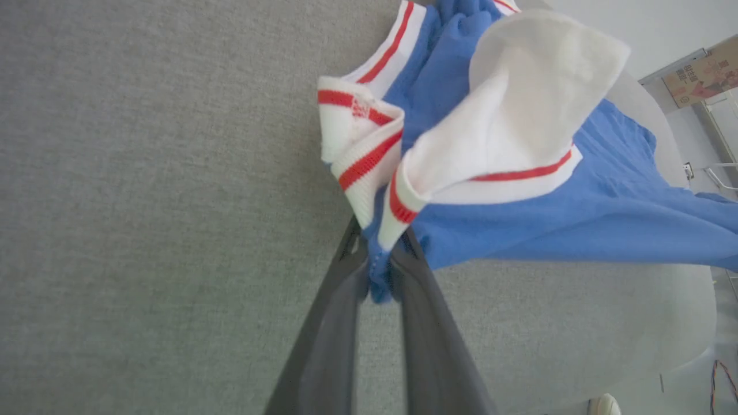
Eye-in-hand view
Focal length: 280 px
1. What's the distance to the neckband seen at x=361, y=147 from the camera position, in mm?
approx. 89 millimeters
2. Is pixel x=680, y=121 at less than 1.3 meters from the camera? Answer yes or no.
no
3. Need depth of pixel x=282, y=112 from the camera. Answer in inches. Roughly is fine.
approx. 6 inches
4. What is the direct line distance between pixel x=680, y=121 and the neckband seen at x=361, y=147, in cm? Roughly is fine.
approx. 317 centimeters
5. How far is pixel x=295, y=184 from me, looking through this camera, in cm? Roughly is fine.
approx. 14 centimeters
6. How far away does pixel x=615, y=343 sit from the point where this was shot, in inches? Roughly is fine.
approx. 10 inches
